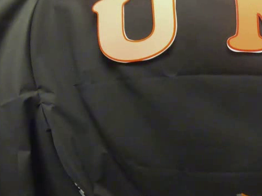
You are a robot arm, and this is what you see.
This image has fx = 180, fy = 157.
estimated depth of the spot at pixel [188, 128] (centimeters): 54.5
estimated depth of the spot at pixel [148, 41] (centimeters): 55.0
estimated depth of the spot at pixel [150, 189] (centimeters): 66.2
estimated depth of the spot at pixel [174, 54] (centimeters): 52.2
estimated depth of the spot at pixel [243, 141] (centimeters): 46.7
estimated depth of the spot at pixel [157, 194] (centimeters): 65.3
